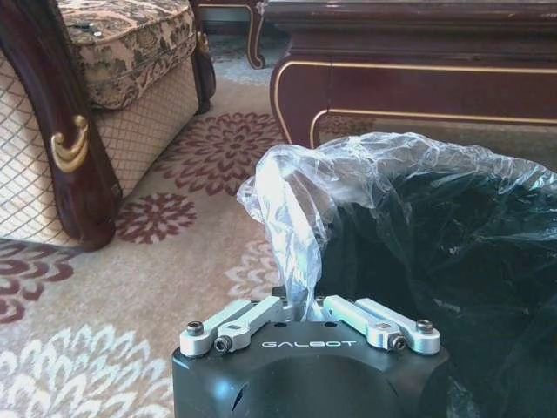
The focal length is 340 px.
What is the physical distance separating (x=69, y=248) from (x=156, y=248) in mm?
220

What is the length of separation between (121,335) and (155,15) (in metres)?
0.80

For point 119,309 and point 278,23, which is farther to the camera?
point 119,309

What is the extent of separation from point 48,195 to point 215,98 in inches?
40.87

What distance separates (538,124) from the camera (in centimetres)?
66.1

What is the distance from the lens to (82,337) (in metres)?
0.67

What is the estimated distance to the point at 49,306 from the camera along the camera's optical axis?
2.375 ft

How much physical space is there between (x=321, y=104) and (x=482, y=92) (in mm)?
302

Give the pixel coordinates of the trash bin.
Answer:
(452,261)

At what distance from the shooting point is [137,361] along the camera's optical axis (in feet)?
2.06

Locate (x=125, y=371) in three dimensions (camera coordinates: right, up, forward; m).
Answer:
(-0.277, -0.284, 0.614)

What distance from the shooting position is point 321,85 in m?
0.68

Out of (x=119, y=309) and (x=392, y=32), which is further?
(x=119, y=309)

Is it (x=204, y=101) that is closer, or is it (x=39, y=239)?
(x=39, y=239)

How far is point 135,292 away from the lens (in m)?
0.75

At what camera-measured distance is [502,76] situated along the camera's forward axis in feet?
2.03

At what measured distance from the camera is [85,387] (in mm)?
593

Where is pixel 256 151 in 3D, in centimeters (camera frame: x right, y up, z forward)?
(-8.3, 22.0, 121.6)
